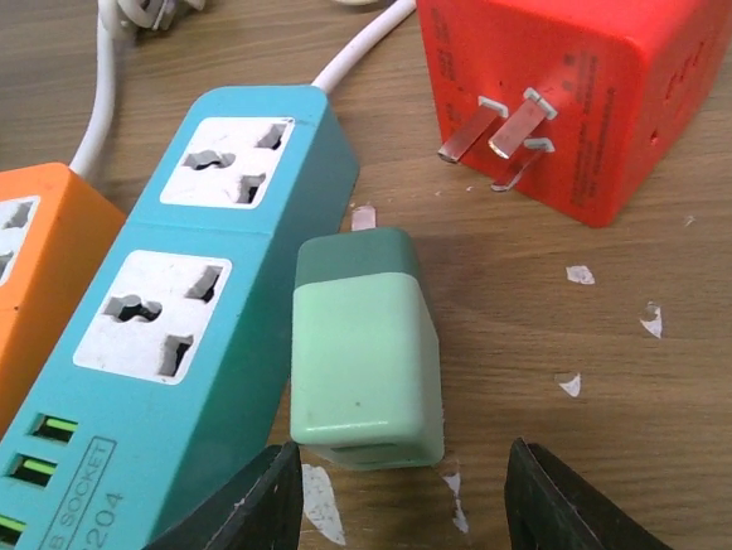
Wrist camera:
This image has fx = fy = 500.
Question: How far forward until the jaws are level with the red cube adapter? Report lengths in cm. Roughly is fine.
Answer: Approx. 5 cm.

Question: Please say distance from gripper finger tip until the orange power strip at 57,226. Report lengths in cm. Roughly is fine.
Answer: 13 cm from the fingertips.

Question: gripper-frame offset to the teal power strip at 153,403? Report lengths in cm. Roughly is fine.
Answer: I'd say 6 cm left, 0 cm up and 2 cm forward.

Question: Lining up with the red cube adapter — what's the left/right and up/down move for the gripper? Report lengths in cm. Roughly is fine.
Answer: Adjust 4 cm right and 6 cm up.

